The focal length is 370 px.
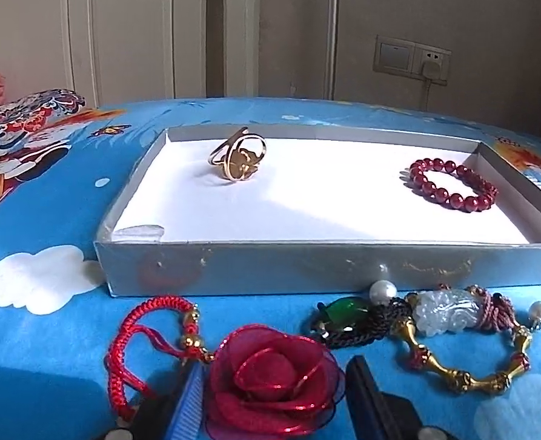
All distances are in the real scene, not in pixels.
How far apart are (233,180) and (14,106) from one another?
0.728 meters

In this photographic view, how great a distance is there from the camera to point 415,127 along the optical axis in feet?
1.471

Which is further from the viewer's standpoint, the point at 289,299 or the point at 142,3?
the point at 142,3

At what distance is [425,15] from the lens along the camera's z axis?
27.41 inches

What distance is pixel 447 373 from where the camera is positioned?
0.129 meters

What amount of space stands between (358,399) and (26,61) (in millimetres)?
1216

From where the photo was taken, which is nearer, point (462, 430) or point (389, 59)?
point (462, 430)

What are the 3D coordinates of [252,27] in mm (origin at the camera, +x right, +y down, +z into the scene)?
(-41, -432, 755)

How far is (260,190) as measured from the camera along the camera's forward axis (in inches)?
10.39

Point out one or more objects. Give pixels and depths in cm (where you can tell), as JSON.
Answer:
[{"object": "red bead bracelet", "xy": [454, 183]}, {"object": "gold ring", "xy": [237, 159]}, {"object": "red rose", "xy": [275, 392], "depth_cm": 9.7}]

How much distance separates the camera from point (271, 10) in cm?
76.7

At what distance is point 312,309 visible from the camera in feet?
0.556

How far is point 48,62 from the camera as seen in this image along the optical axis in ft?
2.857

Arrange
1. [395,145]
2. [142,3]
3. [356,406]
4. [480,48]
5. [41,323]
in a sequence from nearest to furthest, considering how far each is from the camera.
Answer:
[356,406], [41,323], [395,145], [480,48], [142,3]

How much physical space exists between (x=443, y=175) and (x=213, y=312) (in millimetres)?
242

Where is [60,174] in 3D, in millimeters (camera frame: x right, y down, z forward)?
(-193, -48, 307)

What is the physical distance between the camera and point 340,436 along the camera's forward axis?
0.114 meters

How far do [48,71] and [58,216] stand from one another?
36.10 inches
